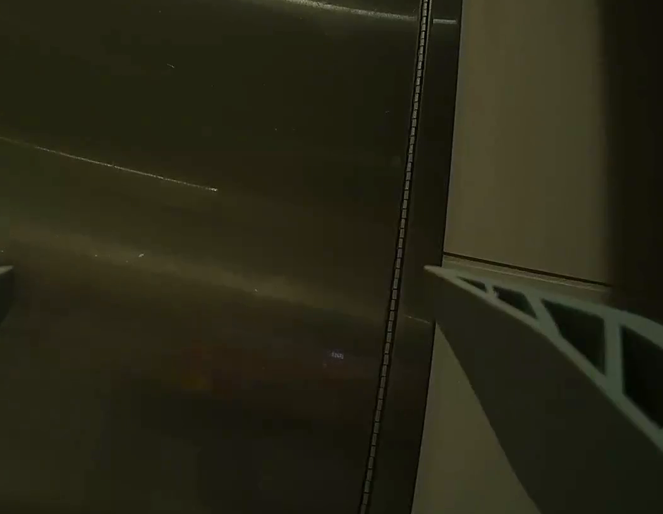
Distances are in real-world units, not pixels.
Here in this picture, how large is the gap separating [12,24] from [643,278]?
46.9cm

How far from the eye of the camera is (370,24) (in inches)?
16.96

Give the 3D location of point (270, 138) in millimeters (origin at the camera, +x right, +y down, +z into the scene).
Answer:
(-38, -75, 402)

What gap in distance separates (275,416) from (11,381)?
0.156m

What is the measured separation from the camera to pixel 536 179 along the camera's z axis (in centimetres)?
42.8

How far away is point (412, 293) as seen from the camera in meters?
0.396

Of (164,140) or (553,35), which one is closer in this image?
(164,140)

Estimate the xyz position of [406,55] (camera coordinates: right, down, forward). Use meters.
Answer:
(0.057, -0.139, 0.430)

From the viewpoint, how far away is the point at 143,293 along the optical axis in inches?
14.61

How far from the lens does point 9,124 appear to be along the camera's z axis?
1.236 feet

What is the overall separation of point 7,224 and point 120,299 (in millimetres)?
89

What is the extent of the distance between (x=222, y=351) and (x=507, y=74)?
0.275 meters

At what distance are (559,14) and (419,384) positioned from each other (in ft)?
0.961

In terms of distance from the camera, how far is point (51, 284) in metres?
0.363

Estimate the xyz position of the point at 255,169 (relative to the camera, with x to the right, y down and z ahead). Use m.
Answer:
(-0.047, -0.054, 0.397)

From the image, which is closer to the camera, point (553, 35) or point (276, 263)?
point (276, 263)

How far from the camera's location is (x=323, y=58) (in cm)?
42.0

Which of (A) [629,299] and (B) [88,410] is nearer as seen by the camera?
(B) [88,410]

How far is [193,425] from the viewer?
362 millimetres

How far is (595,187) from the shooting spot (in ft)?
1.423

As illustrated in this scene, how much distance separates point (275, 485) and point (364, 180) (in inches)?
7.41
